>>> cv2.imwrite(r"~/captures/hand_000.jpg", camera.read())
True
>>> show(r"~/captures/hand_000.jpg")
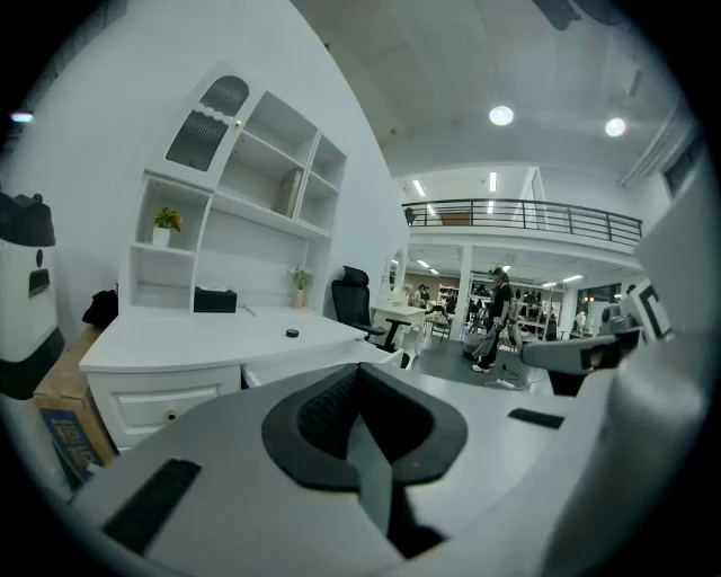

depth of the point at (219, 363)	0.32 metres
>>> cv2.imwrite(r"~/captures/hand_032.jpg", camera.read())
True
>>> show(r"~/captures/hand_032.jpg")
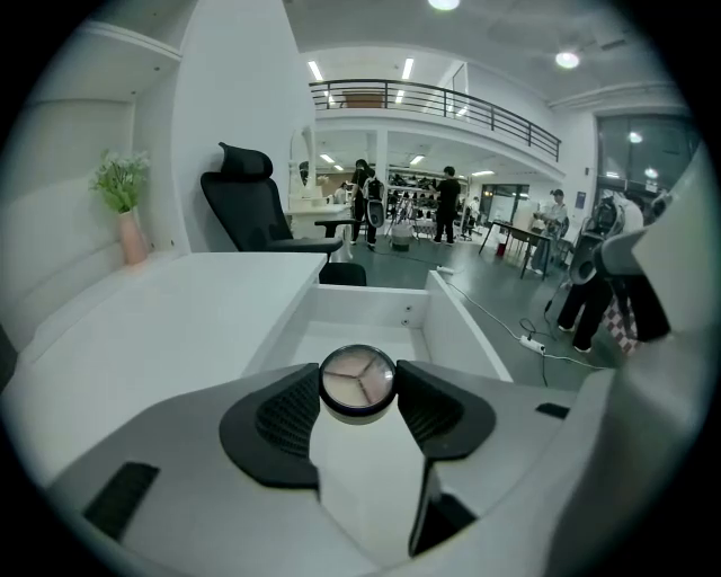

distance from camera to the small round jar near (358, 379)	0.10 metres
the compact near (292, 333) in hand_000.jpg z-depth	0.60 metres
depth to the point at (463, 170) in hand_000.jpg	3.55 metres
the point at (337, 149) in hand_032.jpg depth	3.45 metres
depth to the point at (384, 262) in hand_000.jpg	2.16 metres
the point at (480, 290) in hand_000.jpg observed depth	3.75 metres
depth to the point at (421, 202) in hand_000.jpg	4.37 metres
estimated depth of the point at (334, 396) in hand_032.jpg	0.10 metres
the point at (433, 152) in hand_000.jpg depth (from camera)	3.62 metres
